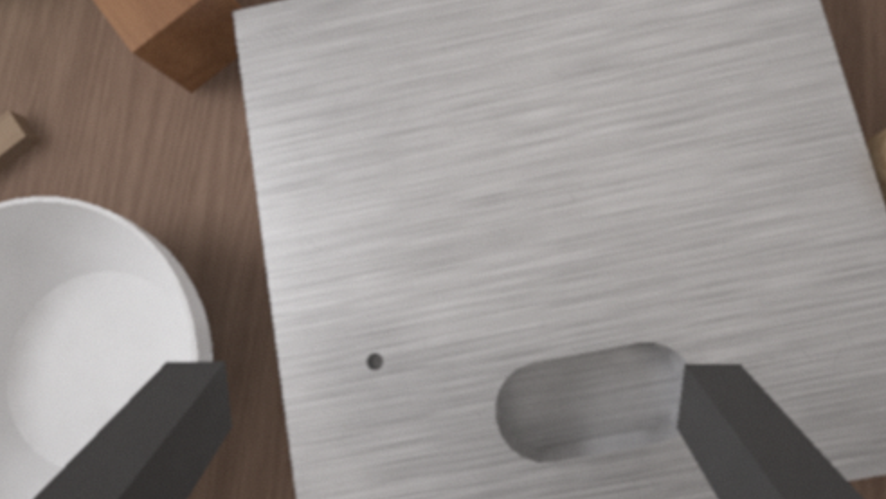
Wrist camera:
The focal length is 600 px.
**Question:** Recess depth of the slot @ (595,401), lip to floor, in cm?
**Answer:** 2.4

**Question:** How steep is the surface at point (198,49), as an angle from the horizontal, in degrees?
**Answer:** 90

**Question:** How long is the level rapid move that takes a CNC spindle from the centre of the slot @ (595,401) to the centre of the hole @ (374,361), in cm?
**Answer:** 7.2

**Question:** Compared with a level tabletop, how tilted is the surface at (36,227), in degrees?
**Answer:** 63

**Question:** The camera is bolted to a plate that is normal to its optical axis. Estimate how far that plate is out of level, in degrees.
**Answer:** 11

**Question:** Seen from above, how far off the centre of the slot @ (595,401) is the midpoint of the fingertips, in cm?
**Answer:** 3.8

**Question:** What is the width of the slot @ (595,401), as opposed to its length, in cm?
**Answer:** 3.1

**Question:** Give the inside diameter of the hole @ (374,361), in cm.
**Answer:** 0.6

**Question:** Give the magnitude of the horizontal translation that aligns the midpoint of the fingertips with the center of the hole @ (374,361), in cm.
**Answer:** 3.4

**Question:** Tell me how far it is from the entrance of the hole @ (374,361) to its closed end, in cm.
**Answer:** 0.8

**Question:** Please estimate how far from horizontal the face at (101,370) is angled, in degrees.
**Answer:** 0

